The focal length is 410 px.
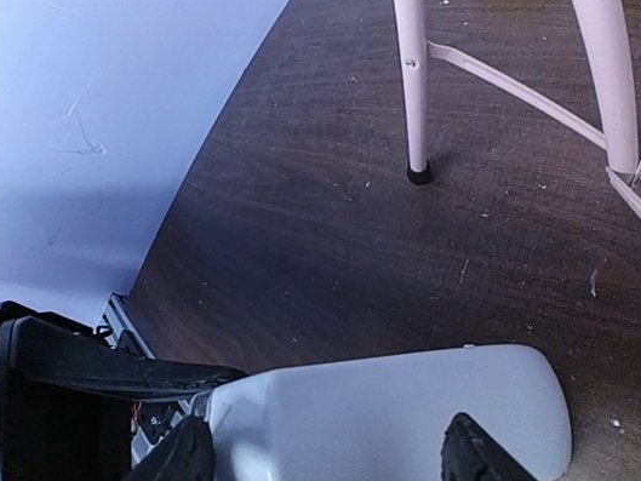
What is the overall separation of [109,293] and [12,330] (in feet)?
1.963

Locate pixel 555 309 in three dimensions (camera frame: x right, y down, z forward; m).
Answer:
(0.148, 0.045, 0.229)

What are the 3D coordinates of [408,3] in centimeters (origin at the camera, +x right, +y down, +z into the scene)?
(3.7, -9.7, 14.7)

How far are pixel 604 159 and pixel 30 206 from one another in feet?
2.340

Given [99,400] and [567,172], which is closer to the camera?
[99,400]

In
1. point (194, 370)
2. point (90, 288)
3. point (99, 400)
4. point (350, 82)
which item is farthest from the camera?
point (90, 288)

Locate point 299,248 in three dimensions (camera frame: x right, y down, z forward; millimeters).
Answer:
(-20, 8, 400)

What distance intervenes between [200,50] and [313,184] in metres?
0.398

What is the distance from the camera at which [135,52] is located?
56.6 cm

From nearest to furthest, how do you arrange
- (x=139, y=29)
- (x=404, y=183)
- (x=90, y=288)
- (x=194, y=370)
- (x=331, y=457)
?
(x=331, y=457) < (x=194, y=370) < (x=404, y=183) < (x=139, y=29) < (x=90, y=288)

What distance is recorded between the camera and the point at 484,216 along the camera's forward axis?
28.6 centimetres

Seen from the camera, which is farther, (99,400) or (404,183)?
(404,183)

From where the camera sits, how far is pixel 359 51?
46.0 centimetres

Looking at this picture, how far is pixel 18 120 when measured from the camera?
482 millimetres

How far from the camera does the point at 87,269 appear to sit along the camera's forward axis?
0.615 metres

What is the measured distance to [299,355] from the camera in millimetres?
350

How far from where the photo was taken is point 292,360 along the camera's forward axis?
1.162ft

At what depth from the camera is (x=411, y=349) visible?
0.286m

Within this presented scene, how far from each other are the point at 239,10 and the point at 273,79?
0.219 metres

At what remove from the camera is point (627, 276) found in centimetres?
20.4

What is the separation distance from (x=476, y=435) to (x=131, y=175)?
0.662 meters

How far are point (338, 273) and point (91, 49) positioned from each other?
51.7cm

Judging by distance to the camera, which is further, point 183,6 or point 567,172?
point 183,6
